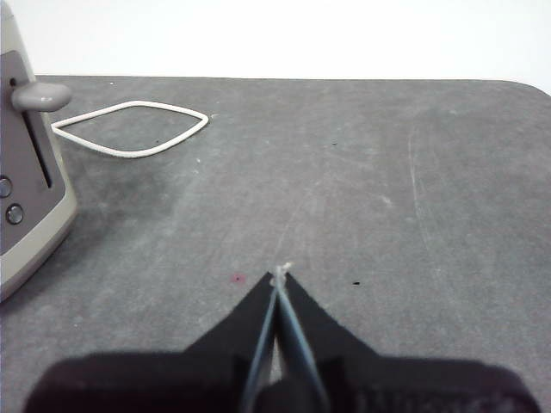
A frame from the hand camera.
end effector to the lever at 41,95 axial: 13 cm
the lever at 41,95 left-right relation to gripper: left
